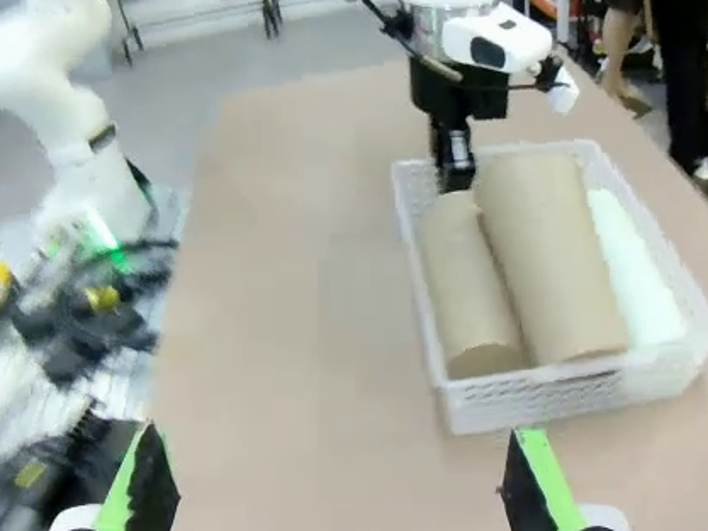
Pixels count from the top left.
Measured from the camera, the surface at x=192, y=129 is 108.3 in away.
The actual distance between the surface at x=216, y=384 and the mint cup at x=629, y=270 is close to 13.5 in.
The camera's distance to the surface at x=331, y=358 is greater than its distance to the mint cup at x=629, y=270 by 3.2 in.
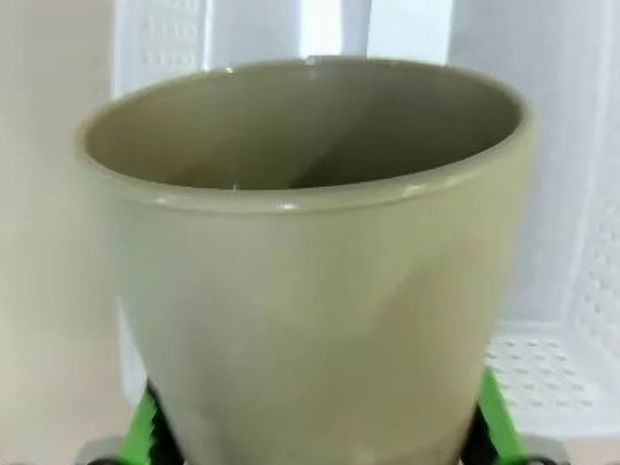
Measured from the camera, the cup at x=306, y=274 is 2.7 in away.
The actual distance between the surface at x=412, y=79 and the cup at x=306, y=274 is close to 2.5 in.
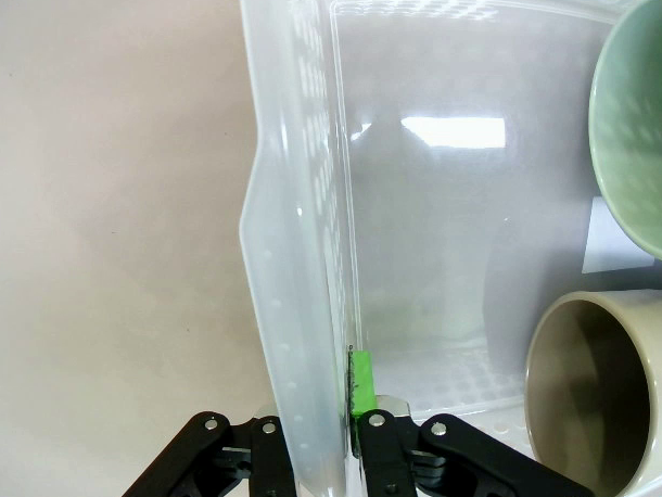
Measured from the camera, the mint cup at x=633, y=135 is 5.9 in away.
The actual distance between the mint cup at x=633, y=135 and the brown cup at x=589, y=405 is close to 5.7 in.
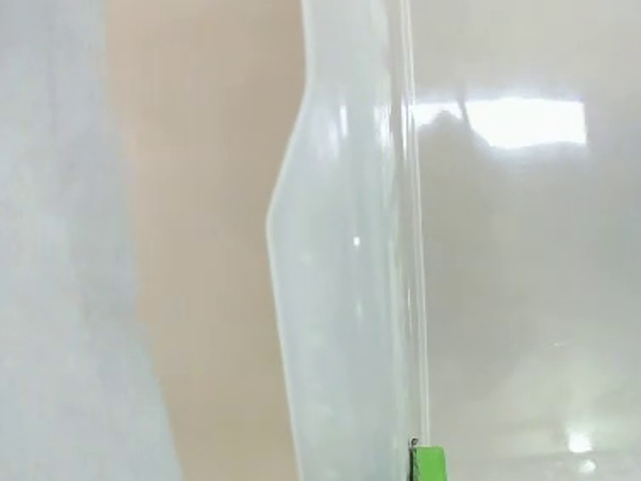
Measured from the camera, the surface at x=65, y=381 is 46.6 in away.
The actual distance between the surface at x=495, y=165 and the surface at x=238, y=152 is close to 4.0 in.
